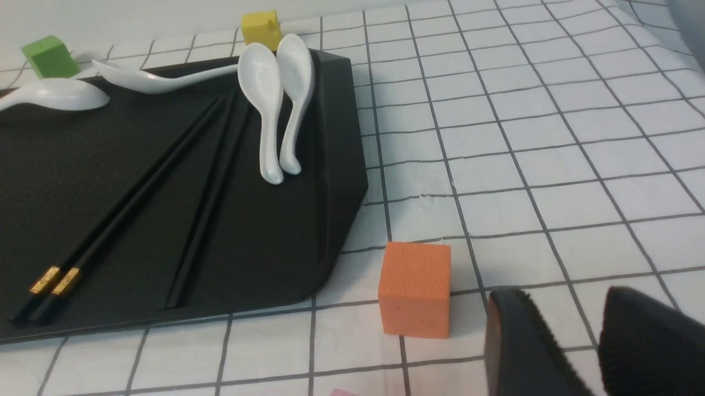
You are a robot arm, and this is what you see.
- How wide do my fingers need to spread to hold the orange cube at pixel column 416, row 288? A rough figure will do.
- Around 32 millimeters
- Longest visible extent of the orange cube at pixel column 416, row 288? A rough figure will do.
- Around 46 millimeters
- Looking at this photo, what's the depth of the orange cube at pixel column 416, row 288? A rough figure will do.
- Around 224 millimeters
